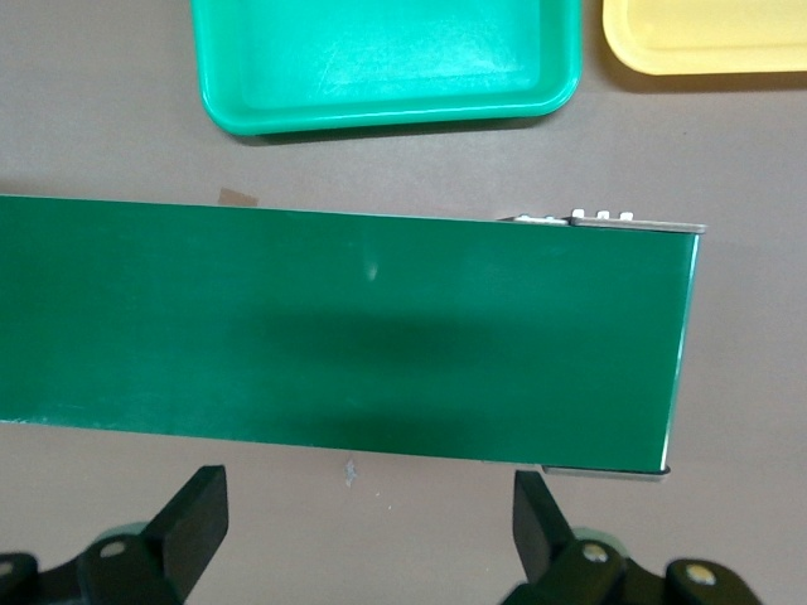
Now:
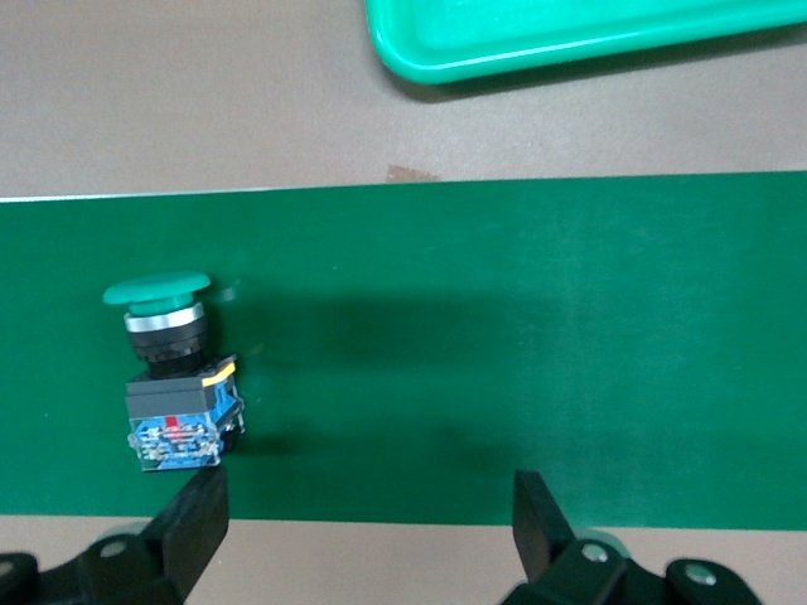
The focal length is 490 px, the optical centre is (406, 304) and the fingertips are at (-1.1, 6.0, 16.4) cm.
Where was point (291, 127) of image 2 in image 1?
[152, 154]
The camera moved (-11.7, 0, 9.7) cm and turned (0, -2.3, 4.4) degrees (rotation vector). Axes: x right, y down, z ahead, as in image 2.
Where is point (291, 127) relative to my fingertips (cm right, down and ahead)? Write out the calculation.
Same point in image 1: (152, 154)
Lens distortion: small
Corrected for the turn = (152, 154) rotated by (0, 2.3, -4.4) degrees = (166, 176)
Parallax in x = 166 - 291 = -125 px
Pixels from centre = 166 - 406 = -240 px
Depth = (focal length × move right - pixels from centre × move ahead) / parallax = (490 × (-11.7) - (-240) × 9.7) / (-125) = (-5733 - (-2328)) / (-125) = -3405 / (-125) = 27.2 cm
Right of the camera = (x - centre x) × depth / focal length = (291 - 406) × 27.2 / 490 = -6.4 cm
Down from the camera = (y - centre y) × depth / focal length = (127 - 304) × 27.2 / 490 = -9.8 cm
From the fingertips = (right, down, depth) - fingertips = (-6.4, -9.8, 27.2) - (-1.1, 6.0, 16.4) = (-5.3, -15.8, 10.8) cm
Between the fingers? no
